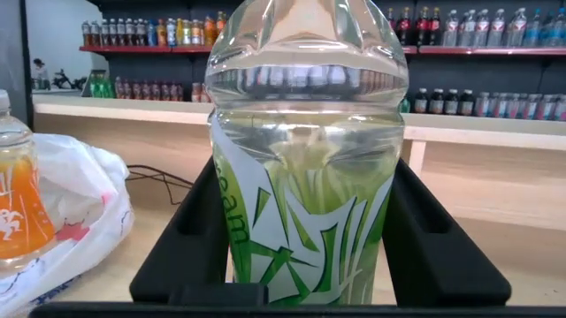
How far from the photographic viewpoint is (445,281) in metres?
0.07

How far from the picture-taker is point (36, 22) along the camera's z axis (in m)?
2.42

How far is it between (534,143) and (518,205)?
0.17 meters

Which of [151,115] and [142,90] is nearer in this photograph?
[151,115]

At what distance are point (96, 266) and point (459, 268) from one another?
16.89 inches

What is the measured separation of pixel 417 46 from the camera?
1.60m

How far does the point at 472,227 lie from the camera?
18.58 inches

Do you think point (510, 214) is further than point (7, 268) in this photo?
Yes

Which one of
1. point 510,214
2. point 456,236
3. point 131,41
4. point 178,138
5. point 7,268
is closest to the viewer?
point 456,236

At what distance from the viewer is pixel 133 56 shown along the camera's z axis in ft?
6.49

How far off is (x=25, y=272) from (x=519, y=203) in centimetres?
67.5

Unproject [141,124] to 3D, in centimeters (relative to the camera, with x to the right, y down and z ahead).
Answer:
(-30.4, -7.0, 61.2)

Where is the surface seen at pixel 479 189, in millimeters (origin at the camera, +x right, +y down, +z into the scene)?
(327, 53, 476)

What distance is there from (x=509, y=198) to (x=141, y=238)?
59.2 centimetres

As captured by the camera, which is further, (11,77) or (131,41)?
(131,41)

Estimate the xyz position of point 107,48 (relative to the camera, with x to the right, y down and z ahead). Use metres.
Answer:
(-1.088, -0.679, 1.765)

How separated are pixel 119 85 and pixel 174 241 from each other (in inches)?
83.72

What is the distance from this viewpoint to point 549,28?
4.698 ft

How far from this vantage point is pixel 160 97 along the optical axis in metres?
1.89

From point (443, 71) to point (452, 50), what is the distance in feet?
0.50

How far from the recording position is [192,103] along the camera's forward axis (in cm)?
59.0

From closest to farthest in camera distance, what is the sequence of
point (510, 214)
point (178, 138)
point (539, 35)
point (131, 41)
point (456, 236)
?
point (456, 236), point (510, 214), point (178, 138), point (539, 35), point (131, 41)

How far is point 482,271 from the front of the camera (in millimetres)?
67
